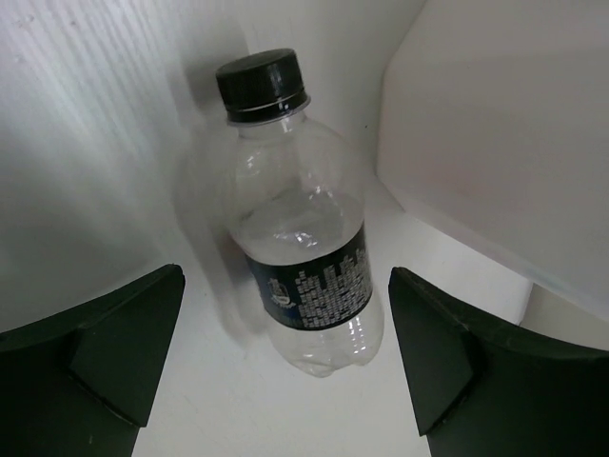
What distance separates the surface at <479, 124> from the camera? No need to be exact. Answer: About 17cm from the camera.
how far away is the surface at <202, 34> from the camera in this shot
No need to be exact. Answer: I'd say 14cm.
camera to the surface at <596, 313> distance pls
No need to be exact. Answer: 17cm, roughly.
Give the depth of the surface at <387, 121> relative to the camera. No need to be exact. Answer: Maybe 22cm.
